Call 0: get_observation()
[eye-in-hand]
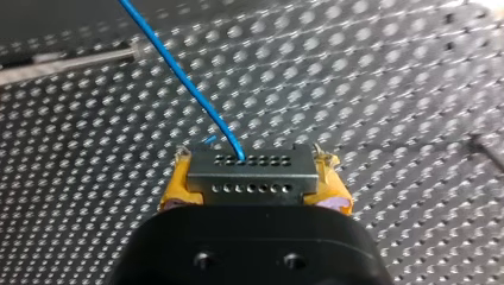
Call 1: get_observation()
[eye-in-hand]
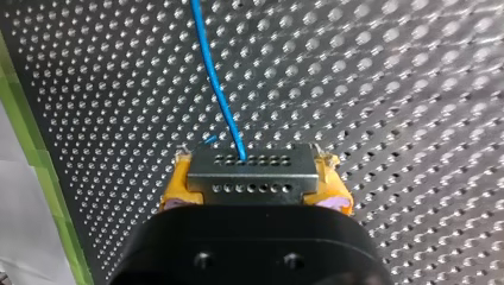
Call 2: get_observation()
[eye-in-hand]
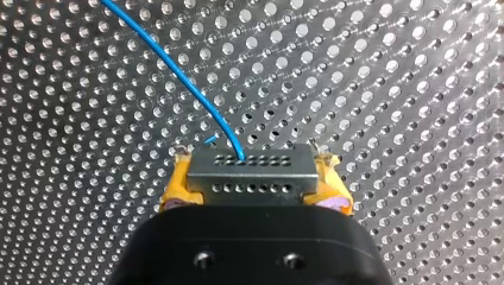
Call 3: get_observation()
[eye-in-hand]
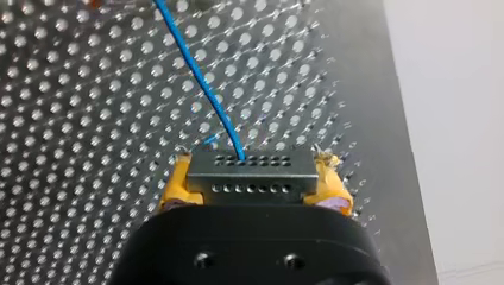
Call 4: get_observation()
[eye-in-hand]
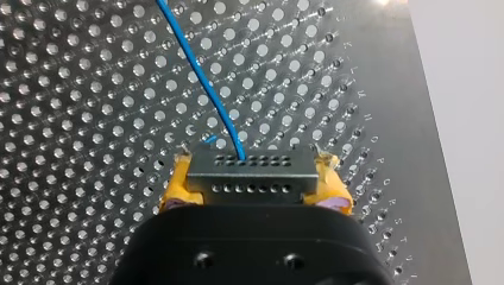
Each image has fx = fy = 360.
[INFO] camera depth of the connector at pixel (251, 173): 123 mm.
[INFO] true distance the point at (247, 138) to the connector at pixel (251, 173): 182 mm.
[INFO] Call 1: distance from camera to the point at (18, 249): 645 mm.
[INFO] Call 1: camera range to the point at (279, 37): 317 mm.
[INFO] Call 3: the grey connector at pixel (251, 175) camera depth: 120 mm.
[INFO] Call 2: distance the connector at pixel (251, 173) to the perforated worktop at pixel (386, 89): 189 mm.
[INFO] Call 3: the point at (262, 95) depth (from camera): 311 mm.
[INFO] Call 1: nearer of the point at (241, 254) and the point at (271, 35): The point at (241, 254).
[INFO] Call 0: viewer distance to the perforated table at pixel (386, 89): 281 mm.
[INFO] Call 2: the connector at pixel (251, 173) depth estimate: 122 mm.
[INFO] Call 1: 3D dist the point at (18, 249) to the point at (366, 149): 641 mm.
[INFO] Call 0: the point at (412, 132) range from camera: 288 mm.
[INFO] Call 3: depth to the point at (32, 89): 316 mm.
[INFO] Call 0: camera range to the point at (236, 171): 124 mm.
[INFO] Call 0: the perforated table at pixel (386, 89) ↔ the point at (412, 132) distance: 41 mm.
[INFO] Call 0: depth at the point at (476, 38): 254 mm.
